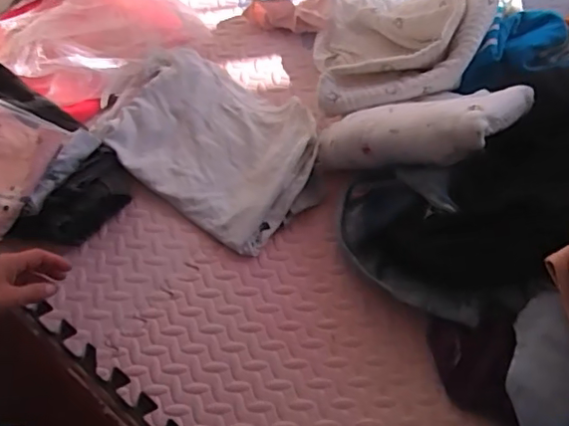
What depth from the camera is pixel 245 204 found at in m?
0.749

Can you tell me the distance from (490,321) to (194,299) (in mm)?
363

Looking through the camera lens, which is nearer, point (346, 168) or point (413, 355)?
point (413, 355)

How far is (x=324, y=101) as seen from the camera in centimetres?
77.5

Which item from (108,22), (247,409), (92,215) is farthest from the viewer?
(108,22)

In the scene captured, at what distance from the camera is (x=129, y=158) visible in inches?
31.22

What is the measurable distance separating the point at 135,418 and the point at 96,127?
411 millimetres

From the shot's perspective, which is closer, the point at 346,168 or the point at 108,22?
the point at 346,168

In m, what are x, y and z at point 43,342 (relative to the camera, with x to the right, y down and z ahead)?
(-0.301, 0.162, 0.695)

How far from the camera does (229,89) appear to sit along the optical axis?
33.68 inches

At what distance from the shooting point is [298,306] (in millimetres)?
711

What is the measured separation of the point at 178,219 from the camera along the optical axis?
0.773 m

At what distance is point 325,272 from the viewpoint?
0.728m

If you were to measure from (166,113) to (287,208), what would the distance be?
23.7cm

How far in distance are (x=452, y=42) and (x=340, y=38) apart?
0.641 feet

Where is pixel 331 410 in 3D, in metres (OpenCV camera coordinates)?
(0.055, 0.232, 0.649)

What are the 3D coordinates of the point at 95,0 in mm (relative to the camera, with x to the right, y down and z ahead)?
(-289, -325, 848)

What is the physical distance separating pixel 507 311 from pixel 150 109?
0.560 meters

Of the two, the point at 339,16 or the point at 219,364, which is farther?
the point at 339,16

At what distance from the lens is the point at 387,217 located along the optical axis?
702mm

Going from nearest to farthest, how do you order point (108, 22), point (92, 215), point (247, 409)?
point (247, 409) → point (92, 215) → point (108, 22)

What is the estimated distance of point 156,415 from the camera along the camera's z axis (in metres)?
0.650

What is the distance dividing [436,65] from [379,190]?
7.88 inches
